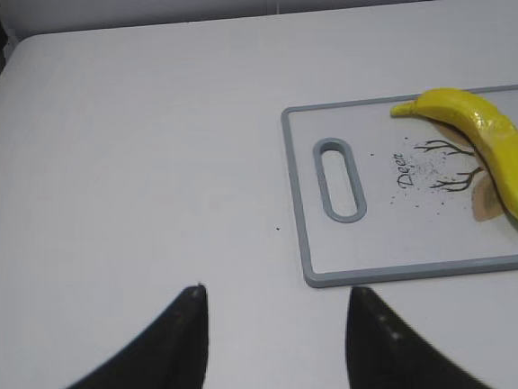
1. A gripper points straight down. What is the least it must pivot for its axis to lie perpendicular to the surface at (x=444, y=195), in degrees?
0
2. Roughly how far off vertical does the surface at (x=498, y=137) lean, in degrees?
70
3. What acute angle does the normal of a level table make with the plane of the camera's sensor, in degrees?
50
